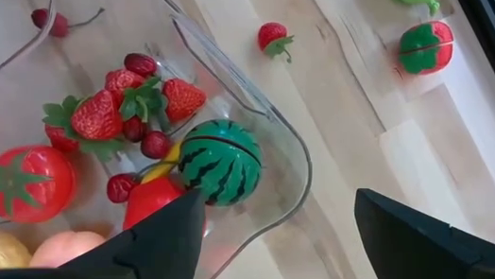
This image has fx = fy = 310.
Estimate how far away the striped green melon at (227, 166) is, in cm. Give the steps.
True size ≈ 6.1 cm
Edges: (187, 133), (254, 189)
Size in pixels = √((254 − 187)² + (189 − 133)²) = 87 px
Distance from the camera = focal length × true size / size in pixels = 310 × 6.1 / 87 = 21.7 cm
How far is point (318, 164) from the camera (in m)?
0.273
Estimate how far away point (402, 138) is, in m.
0.283
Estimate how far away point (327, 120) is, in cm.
27.5
